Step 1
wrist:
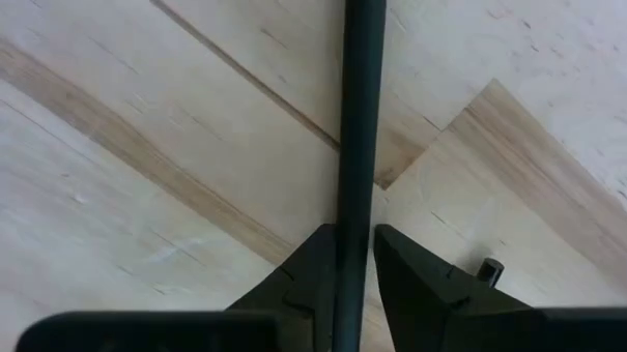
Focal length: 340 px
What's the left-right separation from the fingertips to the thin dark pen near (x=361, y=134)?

Left 0.3 cm

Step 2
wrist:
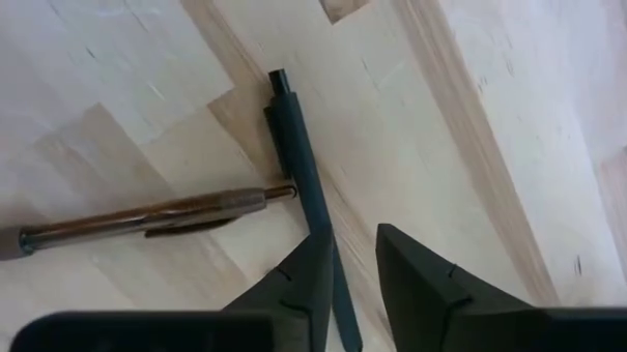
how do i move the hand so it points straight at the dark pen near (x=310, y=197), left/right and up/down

Left 1.9 cm, up 0.0 cm

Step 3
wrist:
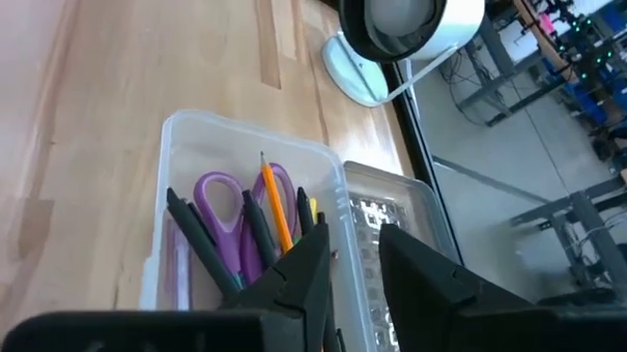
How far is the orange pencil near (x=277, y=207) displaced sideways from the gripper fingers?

Left 4.9 cm

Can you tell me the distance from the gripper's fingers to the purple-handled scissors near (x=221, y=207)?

About 15.3 cm

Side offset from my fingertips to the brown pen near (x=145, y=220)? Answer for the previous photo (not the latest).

Left 8.3 cm

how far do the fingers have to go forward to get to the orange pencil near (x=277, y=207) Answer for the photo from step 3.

About 12.3 cm

